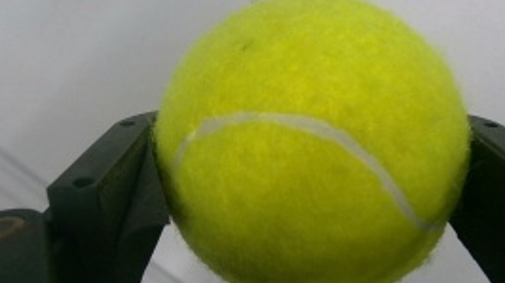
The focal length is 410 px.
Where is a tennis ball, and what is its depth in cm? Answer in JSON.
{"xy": [310, 130], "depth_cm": 7.5}
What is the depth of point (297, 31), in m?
0.083
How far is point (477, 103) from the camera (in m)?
0.220
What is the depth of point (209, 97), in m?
0.082
